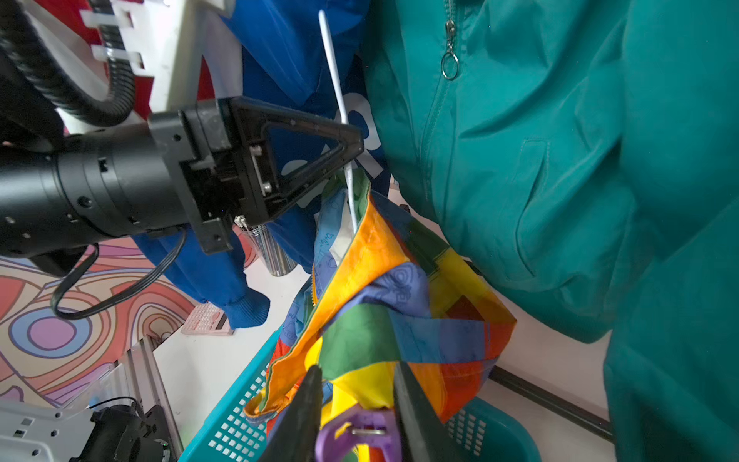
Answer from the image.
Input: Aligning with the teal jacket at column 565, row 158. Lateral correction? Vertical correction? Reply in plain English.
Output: To line the gripper up with the teal jacket at column 565, row 158, it should move 11.6 cm to the right and 5.7 cm up.
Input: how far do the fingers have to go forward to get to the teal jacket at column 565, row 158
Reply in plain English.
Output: In the gripper's forward direction, the gap from the tips to the teal jacket at column 565, row 158 measures 8.5 cm.
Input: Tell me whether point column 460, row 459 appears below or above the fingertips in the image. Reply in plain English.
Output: Point column 460, row 459 appears below the fingertips in the image.
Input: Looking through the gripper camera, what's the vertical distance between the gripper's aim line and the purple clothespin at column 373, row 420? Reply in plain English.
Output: Aligning the fingers with the purple clothespin at column 373, row 420, as seen in the wrist camera, takes a vertical move of 1.5 cm down.
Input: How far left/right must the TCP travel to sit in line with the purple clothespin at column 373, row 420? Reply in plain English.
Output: The horizontal offset in the image from the tool tip to the purple clothespin at column 373, row 420 is 0.6 cm to the right.
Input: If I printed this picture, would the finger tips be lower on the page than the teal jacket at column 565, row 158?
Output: Yes.
